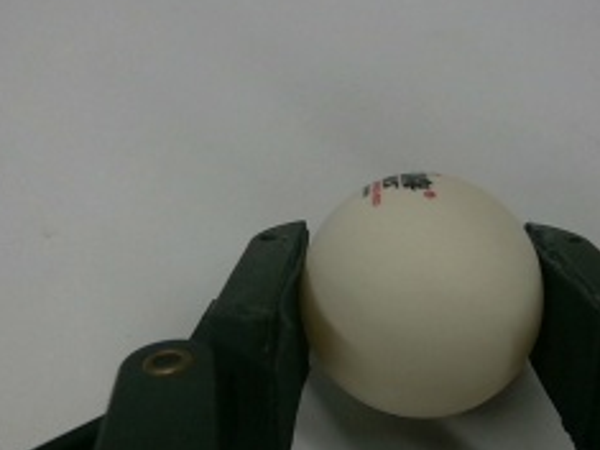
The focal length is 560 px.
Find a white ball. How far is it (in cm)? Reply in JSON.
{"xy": [420, 305], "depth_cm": 7.0}
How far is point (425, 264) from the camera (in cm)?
7.0
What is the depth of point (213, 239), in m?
0.12
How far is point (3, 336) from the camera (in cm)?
11.0
